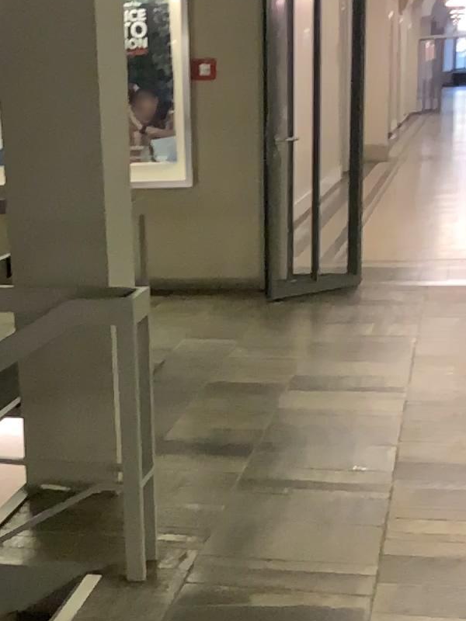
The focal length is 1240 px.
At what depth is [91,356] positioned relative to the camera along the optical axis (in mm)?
4483

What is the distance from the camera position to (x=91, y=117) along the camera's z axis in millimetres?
4406

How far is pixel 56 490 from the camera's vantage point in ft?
14.1

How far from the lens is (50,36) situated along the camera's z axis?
435 cm

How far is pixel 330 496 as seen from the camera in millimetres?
4511
